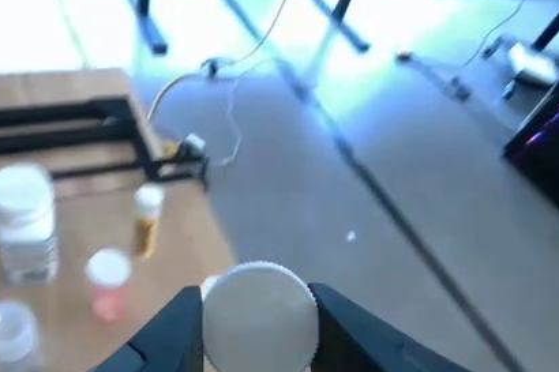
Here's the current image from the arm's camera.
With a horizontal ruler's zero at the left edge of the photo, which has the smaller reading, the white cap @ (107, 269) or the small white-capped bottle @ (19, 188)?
The small white-capped bottle.
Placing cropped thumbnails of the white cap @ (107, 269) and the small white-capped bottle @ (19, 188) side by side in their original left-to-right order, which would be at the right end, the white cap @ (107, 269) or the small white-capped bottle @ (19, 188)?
The white cap.
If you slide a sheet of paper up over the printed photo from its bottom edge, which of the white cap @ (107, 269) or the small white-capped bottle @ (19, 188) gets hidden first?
The white cap.
